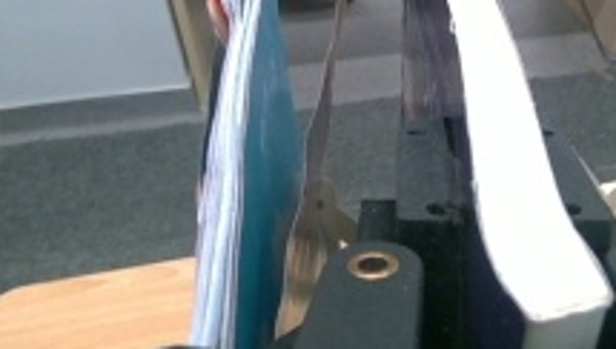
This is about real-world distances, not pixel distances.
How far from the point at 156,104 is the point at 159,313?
49.51 inches

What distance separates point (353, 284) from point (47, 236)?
1.45 m

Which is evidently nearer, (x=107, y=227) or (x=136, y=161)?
(x=107, y=227)

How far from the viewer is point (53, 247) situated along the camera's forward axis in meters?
1.39

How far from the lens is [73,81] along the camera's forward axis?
160.1cm

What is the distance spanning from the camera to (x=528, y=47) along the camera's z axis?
69.37 inches

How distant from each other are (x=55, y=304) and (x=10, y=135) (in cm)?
133.1

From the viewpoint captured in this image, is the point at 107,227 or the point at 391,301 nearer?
the point at 391,301

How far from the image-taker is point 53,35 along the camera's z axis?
59.50 inches

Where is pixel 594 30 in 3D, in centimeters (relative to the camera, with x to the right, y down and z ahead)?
(86.5, -43.6, 174.6)

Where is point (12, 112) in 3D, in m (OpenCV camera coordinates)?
(-0.703, -0.154, 1.633)

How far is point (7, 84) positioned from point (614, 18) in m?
1.60

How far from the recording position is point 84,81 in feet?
5.26

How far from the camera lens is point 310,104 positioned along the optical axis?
64.80 inches

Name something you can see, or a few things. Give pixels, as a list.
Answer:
- thin blue book (247, 187)

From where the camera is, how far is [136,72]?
63.14 inches

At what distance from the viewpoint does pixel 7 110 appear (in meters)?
1.63

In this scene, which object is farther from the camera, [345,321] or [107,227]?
[107,227]
